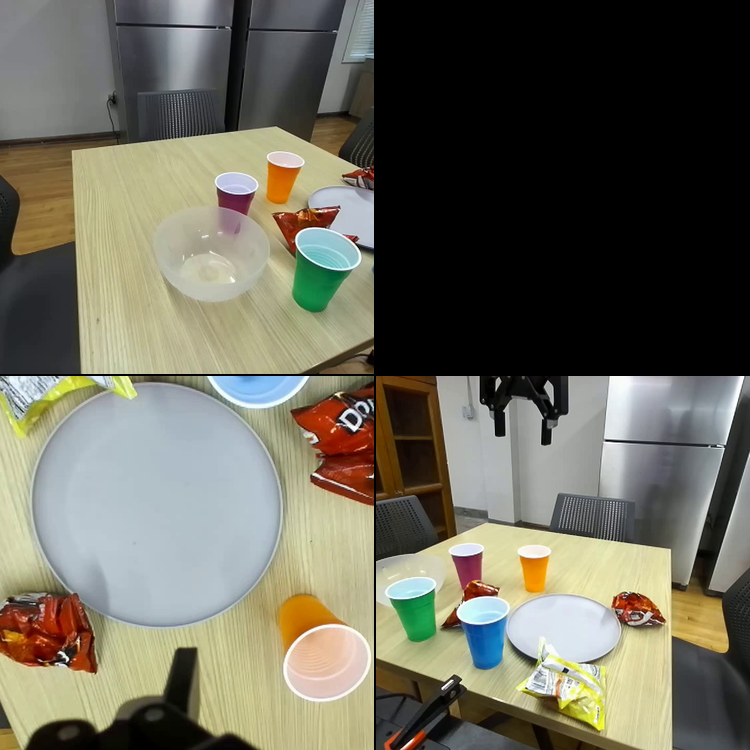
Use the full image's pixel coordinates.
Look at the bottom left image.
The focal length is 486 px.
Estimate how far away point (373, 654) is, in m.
0.649
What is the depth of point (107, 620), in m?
0.586
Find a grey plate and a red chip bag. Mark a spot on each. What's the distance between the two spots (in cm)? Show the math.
Grey plate: at (157, 508), depth ≈ 52.9 cm
Red chip bag: at (38, 631), depth ≈ 51.4 cm
Offset in the image plane ≈ 18.1 cm
Depth offset = 52.9 − 51.4 = 1.5 cm
Total distance = √(offset in the image plane² + depth offset²) = √(18.1² + 1.5²) = 18.2 cm
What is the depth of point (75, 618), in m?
0.520
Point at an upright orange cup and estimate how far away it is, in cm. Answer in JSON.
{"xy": [297, 624], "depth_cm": 52.2}
